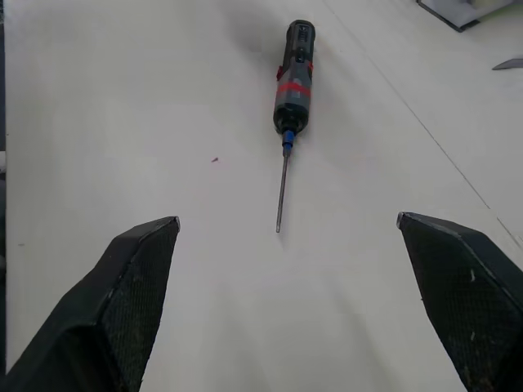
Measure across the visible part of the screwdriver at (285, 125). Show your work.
Real size ≈ 2.6 cm
Opposite edges: (275, 124), (304, 127)
Apparent size = √((304 - 275)² + (127 - 124)²) = 29 px
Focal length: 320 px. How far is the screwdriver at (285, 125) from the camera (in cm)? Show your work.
Depth = focal length · real size / apparent size = 320 · 2.6 / 29 = 28.7 cm
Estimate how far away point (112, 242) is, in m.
0.076
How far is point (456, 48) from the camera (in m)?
0.421
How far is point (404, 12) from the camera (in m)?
0.453
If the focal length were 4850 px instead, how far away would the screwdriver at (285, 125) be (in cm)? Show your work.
Depth = focal length · real size / apparent size = 4850 · 2.6 / 29 = 434.8 cm
